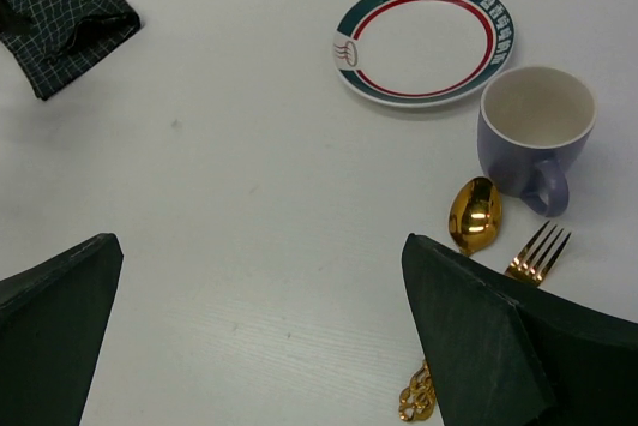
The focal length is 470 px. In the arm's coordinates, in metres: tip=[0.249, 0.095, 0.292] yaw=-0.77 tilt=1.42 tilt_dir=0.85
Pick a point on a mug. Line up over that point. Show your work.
Mug: at (539, 111)
Where the gripper would land: (361, 381)
Offset right in the picture ≈ 0.176 m
Offset up in the picture ≈ 0.192 m
Picture right, in the arm's axes = (cos(yaw), sin(yaw)) = (cos(-0.77), sin(-0.77)) = (0.718, -0.696)
Picture up, in the arm's axes = (-sin(yaw), cos(yaw)) = (0.696, 0.718)
Move = offset right × picture right + offset up × picture up = 0.176 × (0.718, -0.696) + 0.192 × (0.696, 0.718) = (0.260, 0.015) m
Goal = tip + move = (0.249, 0.095) + (0.260, 0.015) = (0.509, 0.110) m
Length of the move = √(0.260² + 0.015²) = 0.260 m
Lined up before moving (within 0.02 m)? 0.260 ≥ 0.02, so no
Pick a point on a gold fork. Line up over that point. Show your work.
Gold fork: at (528, 268)
Where the gripper would land: (361, 381)
Offset right in the picture ≈ 0.147 m
Offset up in the picture ≈ 0.080 m
Picture right, in the arm's axes = (cos(yaw), sin(yaw)) = (cos(-0.77), sin(-0.77)) = (0.718, -0.696)
Picture up, in the arm's axes = (-sin(yaw), cos(yaw)) = (0.696, 0.718)
Move = offset right × picture right + offset up × picture up = 0.147 × (0.718, -0.696) + 0.080 × (0.696, 0.718) = (0.161, -0.045) m
Goal = tip + move = (0.249, 0.095) + (0.161, -0.045) = (0.410, 0.050) m
Length of the move = √(0.161² + (-0.045)²) = 0.167 m
Lined up before moving (within 0.02 m)? 0.167 ≥ 0.02, so no
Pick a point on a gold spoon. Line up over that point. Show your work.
Gold spoon: at (476, 207)
Where the gripper would land: (361, 381)
Offset right in the picture ≈ 0.117 m
Offset up in the picture ≈ 0.133 m
Picture right, in the arm's axes = (cos(yaw), sin(yaw)) = (cos(-0.77), sin(-0.77)) = (0.718, -0.696)
Picture up, in the arm's axes = (-sin(yaw), cos(yaw)) = (0.696, 0.718)
Move = offset right × picture right + offset up × picture up = 0.117 × (0.718, -0.696) + 0.133 × (0.696, 0.718) = (0.177, 0.014) m
Goal = tip + move = (0.249, 0.095) + (0.177, 0.014) = (0.426, 0.109) m
Length of the move = √(0.177² + 0.014²) = 0.178 m
Lined up before moving (within 0.02 m)? 0.178 ≥ 0.02, so no
